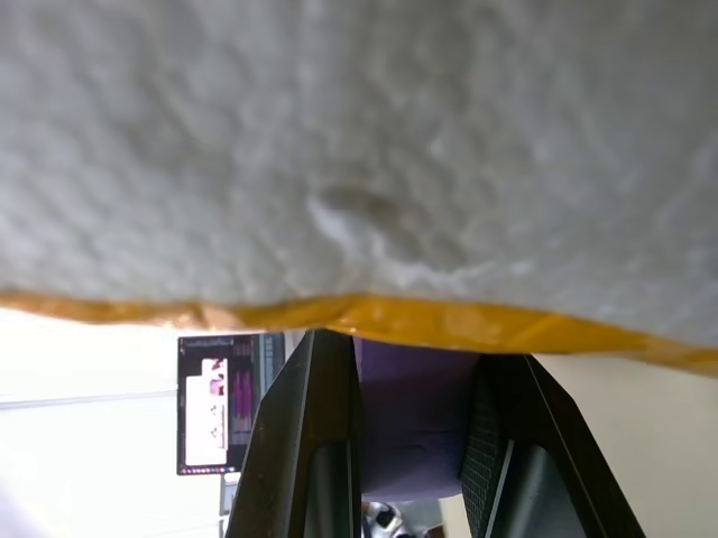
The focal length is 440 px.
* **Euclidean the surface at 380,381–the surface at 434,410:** 1 centimeter
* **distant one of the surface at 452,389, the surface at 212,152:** the surface at 452,389
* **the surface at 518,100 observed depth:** 4 centimeters
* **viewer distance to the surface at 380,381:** 7 centimeters
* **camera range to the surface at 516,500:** 6 centimeters
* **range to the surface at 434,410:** 7 centimeters
